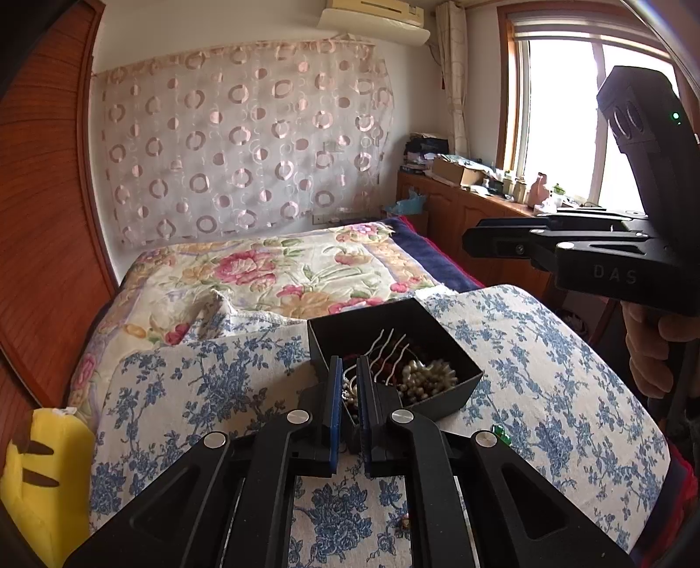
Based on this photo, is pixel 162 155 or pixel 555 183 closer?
pixel 555 183

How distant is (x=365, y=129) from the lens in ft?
5.90

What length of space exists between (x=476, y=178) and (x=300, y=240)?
1235mm

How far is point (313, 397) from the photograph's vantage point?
0.09 metres

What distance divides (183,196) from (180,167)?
217 millimetres

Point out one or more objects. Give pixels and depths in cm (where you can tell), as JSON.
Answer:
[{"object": "cluttered cabinet", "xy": [473, 204], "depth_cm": 148.2}, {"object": "black open box", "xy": [436, 324], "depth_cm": 27.0}, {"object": "yellow plush", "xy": [39, 476]}, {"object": "green bead", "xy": [500, 432]}, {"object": "flowered quilt", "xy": [271, 276], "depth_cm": 100.6}]

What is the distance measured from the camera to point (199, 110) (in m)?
1.29

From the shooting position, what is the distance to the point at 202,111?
1.30 metres

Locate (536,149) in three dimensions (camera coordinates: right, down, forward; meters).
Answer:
(1.352, -1.076, 1.380)

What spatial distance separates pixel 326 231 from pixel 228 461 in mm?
1377

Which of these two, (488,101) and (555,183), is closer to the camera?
(555,183)

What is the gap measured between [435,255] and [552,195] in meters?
0.93

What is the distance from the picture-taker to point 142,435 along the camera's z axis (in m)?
0.19

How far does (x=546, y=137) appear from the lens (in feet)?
4.12

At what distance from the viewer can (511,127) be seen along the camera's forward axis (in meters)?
1.40

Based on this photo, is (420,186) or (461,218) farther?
(420,186)

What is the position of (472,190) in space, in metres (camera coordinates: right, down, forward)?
(0.776, -0.676, 1.484)

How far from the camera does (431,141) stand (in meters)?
1.82
